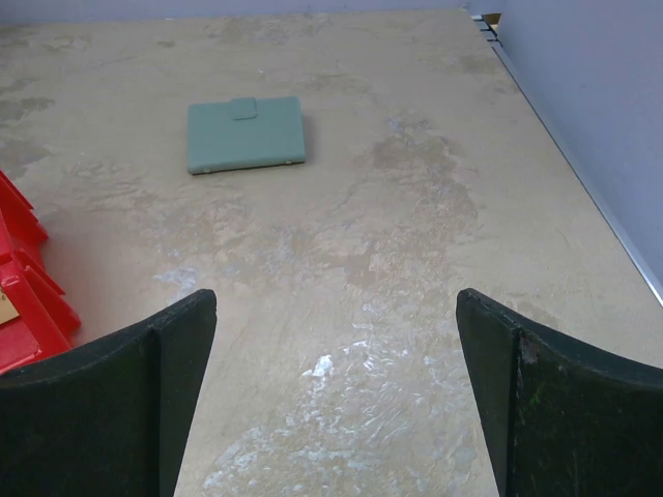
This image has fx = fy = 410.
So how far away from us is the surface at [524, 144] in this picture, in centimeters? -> 39.7 cm
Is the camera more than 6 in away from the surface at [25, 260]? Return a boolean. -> True
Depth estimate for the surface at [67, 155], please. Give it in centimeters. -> 37.3 cm
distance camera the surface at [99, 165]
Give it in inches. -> 14.4 in
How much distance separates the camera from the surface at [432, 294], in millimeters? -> 295 mm
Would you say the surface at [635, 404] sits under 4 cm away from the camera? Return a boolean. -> False
